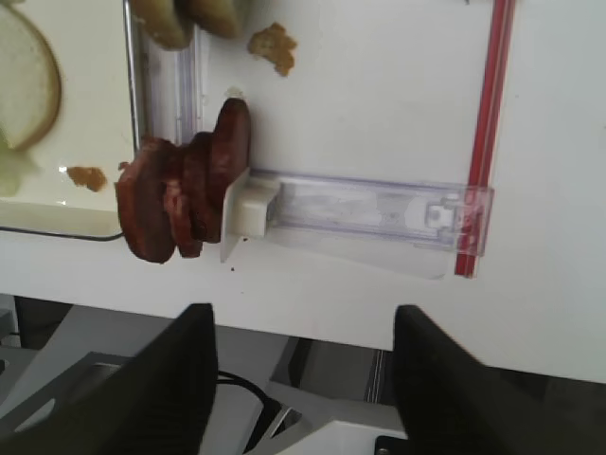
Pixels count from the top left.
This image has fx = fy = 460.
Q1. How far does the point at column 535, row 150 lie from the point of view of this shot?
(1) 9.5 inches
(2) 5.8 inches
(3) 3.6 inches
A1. (1) 9.5 inches

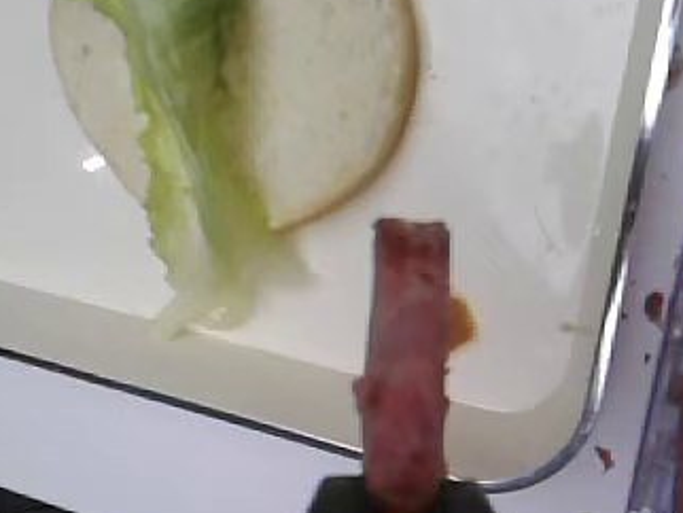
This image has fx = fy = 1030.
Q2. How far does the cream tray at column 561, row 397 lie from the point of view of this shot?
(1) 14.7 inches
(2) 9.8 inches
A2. (2) 9.8 inches

